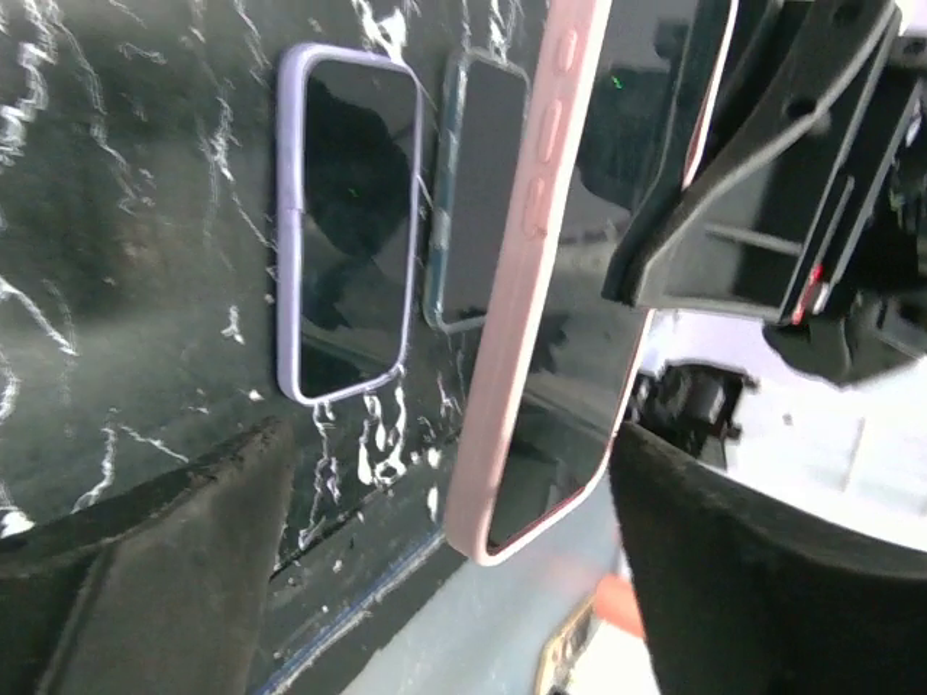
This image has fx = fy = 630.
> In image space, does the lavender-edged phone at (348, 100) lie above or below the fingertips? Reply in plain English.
In the photo, the lavender-edged phone at (348, 100) is above the fingertips.
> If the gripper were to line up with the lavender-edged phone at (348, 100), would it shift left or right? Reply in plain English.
It's left for the lavender-edged phone at (348, 100).
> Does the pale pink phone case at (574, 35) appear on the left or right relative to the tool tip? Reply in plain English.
Right, that's it.
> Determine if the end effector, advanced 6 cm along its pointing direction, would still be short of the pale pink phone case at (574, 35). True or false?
False.
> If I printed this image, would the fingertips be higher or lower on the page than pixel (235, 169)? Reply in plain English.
In the image, the fingertips appear lower than pixel (235, 169).
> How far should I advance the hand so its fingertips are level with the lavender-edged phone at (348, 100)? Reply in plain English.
Approx. 16.3 cm.
